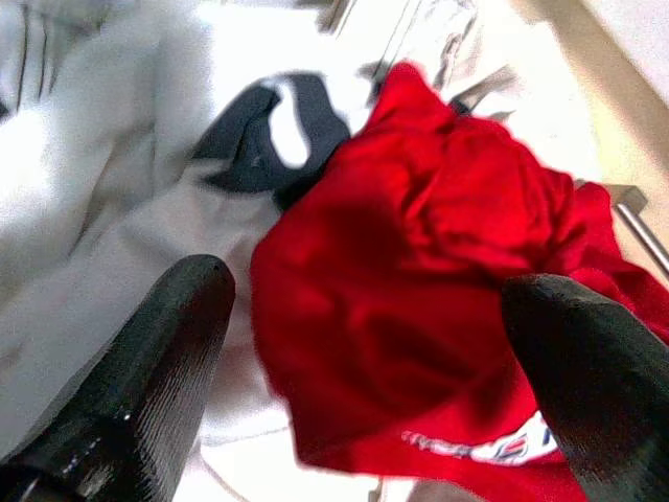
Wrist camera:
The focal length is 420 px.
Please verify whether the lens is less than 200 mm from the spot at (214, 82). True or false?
True
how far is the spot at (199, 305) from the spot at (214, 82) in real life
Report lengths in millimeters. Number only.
106
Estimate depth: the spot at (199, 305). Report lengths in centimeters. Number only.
7.8
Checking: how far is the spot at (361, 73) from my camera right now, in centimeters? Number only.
20.9
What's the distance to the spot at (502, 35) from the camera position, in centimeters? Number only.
23.3
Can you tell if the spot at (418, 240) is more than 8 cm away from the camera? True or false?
True
